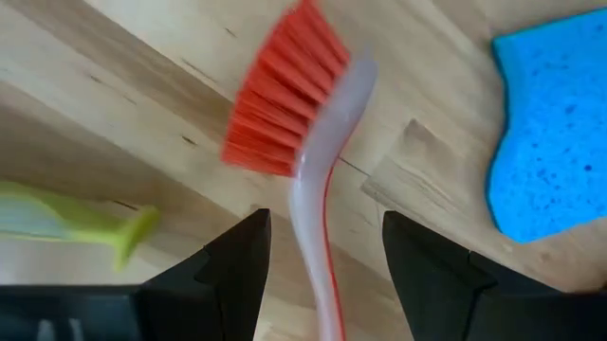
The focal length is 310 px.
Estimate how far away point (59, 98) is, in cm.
12.7
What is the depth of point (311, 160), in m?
0.120
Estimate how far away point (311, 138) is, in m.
0.117
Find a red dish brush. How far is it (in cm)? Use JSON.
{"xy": [304, 94], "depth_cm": 11.3}
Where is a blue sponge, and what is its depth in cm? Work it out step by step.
Pixel: (546, 178)
Endpoints: (546, 25), (546, 235)
Size in the image = 235 - 25 = 210 px
Real size ≈ 10.4 cm
Depth = focal length · real size / size in the image = 310 · 10.4 / 210 = 15.4 cm
